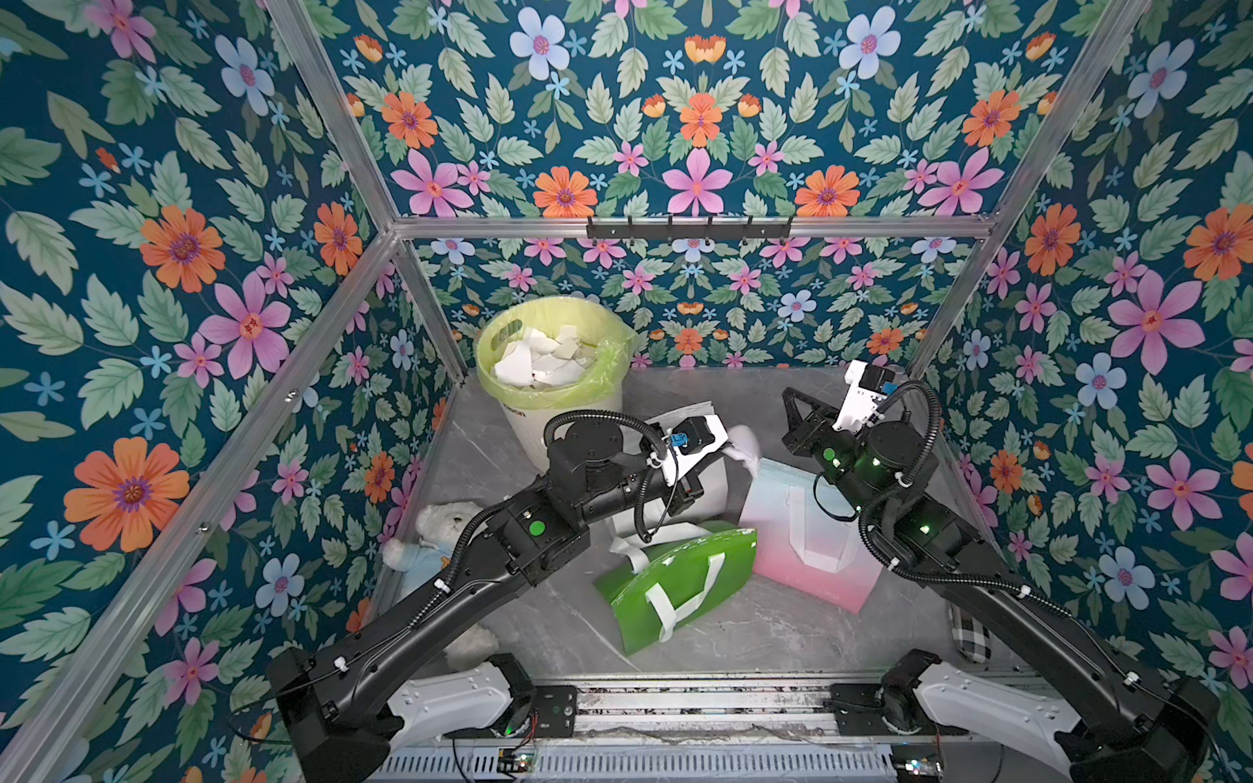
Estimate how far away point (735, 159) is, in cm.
86.5
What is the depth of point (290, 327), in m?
0.727
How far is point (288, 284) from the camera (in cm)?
72.1
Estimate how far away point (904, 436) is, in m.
0.505
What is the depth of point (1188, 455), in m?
0.630
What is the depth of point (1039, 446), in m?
0.876
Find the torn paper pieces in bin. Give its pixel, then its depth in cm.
(561, 359), 90.7 cm
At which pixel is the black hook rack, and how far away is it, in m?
(665, 232), 0.938 m
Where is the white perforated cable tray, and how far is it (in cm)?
(821, 763), 71.3 cm
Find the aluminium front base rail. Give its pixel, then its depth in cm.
(630, 716), 76.4 cm
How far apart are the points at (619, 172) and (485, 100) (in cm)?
24.3
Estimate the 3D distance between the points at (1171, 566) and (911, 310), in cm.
67.2
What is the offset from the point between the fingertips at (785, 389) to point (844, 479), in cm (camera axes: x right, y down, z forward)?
4.2, 11.3, -10.9
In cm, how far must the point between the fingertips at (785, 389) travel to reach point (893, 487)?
23.0
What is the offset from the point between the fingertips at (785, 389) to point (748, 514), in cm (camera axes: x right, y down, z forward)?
-3.2, 20.2, 11.8
